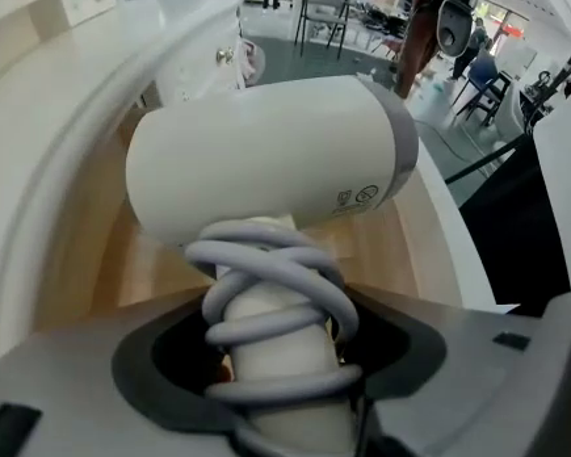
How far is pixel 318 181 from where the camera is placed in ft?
0.229

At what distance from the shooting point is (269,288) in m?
0.066

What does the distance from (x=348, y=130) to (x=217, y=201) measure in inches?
2.07

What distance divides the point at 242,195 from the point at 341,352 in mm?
78

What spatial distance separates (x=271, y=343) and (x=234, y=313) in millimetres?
16

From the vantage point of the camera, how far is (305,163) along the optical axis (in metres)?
0.065

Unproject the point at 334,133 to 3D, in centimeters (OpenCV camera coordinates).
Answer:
(1.7, -3.2, 6.2)

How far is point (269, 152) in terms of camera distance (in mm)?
62

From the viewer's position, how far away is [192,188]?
6.2 centimetres

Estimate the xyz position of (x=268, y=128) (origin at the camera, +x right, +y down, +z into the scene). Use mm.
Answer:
(-6, -33, 60)

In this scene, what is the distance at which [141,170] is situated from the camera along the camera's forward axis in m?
0.058

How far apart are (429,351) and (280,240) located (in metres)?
0.056

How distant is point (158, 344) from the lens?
0.167ft

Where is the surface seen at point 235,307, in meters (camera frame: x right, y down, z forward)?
(-0.017, 0.028, 0.067)

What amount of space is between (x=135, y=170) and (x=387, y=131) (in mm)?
94

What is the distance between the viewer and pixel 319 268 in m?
0.071

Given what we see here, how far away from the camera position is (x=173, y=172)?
0.060 m

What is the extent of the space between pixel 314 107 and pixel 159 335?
0.089 metres
